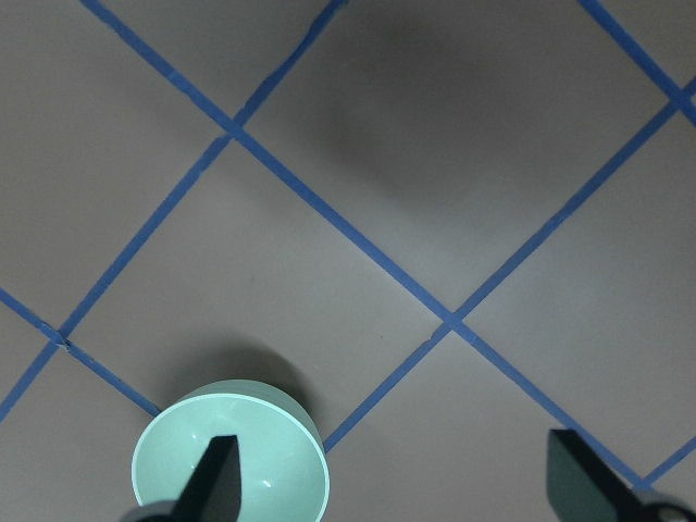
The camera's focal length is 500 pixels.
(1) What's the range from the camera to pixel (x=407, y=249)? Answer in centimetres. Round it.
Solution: Along the camera's viewing axis, pixel (x=407, y=249) is 40 cm out.
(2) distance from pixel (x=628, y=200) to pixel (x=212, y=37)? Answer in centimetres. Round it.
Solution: A string stretched from pixel (x=628, y=200) to pixel (x=212, y=37) would measure 34 cm.
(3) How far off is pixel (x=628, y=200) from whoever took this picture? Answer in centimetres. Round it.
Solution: Seen from the camera, pixel (x=628, y=200) lies at a depth of 39 cm.
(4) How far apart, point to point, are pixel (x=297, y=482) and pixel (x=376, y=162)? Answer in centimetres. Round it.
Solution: The segment joining pixel (x=297, y=482) and pixel (x=376, y=162) has a length of 27 cm.
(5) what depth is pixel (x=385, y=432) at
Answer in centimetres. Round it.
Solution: Pixel (x=385, y=432) sits 44 cm from the camera.
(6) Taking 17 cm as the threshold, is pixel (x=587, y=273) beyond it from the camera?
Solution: yes
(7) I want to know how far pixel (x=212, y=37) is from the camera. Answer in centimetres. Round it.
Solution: Seen from the camera, pixel (x=212, y=37) lies at a depth of 37 cm.
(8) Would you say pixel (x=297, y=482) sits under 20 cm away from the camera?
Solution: no
